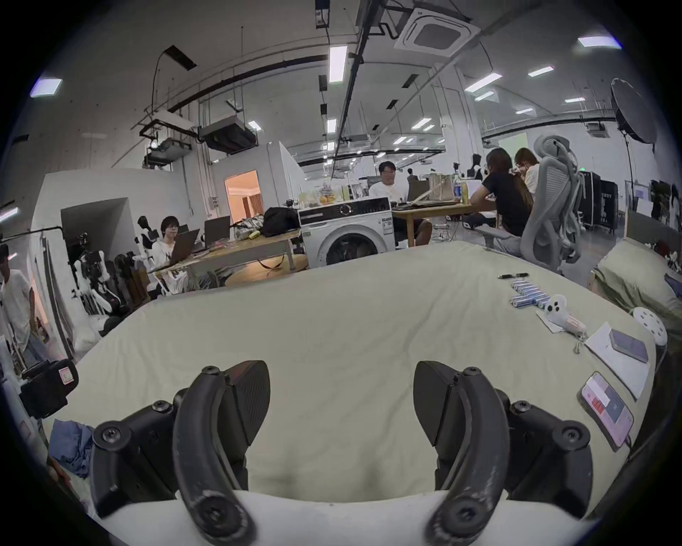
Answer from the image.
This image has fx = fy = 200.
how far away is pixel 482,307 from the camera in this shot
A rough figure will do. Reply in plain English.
It's 41 cm away.

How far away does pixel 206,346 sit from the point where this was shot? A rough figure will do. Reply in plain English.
Around 45 cm.

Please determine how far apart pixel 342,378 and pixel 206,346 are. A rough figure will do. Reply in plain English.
Estimated: 40 cm.

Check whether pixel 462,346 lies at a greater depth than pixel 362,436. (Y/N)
Y

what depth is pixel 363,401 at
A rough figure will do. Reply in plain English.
I'd say 27 cm.

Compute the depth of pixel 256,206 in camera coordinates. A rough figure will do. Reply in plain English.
Its depth is about 594 cm.

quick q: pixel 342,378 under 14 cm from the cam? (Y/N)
N

